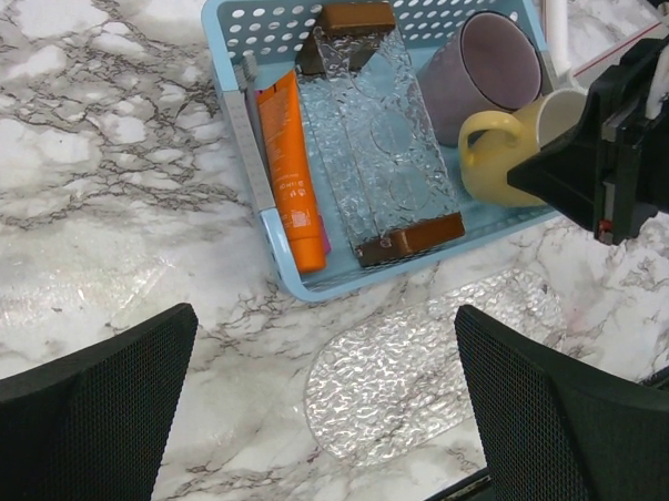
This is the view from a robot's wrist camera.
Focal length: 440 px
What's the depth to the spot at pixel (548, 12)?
0.499 m, roughly.

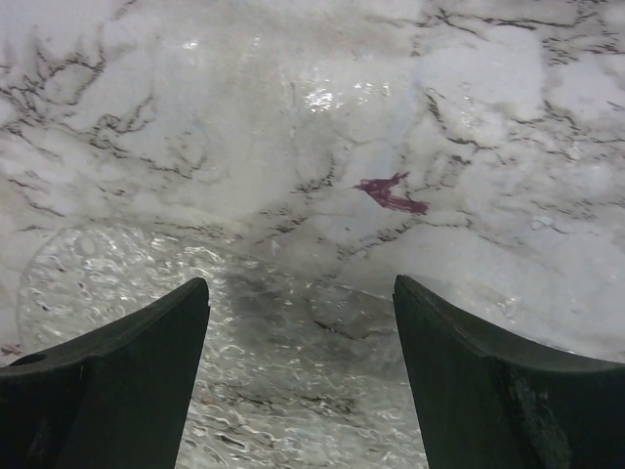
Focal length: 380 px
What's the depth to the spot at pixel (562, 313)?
0.147 m, roughly.

